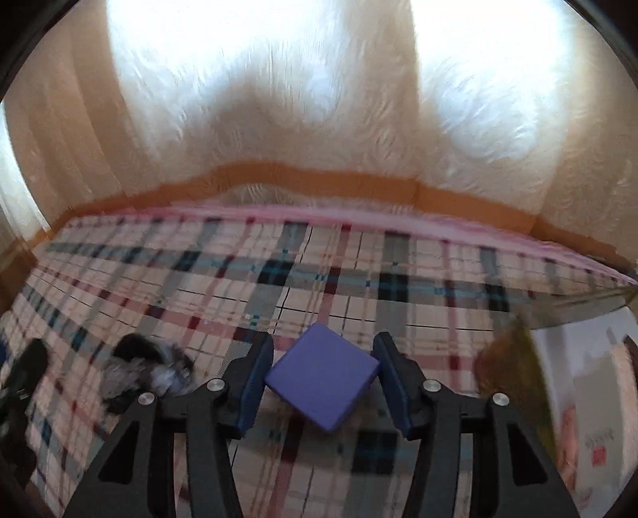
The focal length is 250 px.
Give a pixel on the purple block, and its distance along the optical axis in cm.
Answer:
[323,374], 9.6 cm

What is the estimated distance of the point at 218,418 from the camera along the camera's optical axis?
63 millimetres

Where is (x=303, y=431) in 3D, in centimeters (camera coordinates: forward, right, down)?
(10.4, -0.9, 7.9)

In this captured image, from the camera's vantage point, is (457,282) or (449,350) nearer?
(449,350)

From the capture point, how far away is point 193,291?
16.7 cm

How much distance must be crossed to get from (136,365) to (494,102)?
287 mm

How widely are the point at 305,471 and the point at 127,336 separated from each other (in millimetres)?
113

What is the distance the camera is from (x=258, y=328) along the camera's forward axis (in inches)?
5.77

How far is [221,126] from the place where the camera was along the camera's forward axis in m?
0.202

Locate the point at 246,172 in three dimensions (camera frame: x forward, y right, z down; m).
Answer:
(0.242, -0.082, -0.111)

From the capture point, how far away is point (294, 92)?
156 millimetres

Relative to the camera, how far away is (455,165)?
0.172 metres

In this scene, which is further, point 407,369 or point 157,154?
point 157,154

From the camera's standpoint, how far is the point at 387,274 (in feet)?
0.564

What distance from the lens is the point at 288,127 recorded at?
0.610 feet

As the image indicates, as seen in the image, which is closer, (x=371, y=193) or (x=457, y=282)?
(x=457, y=282)

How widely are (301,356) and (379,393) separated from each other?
51mm

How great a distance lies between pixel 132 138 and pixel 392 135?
0.267 m
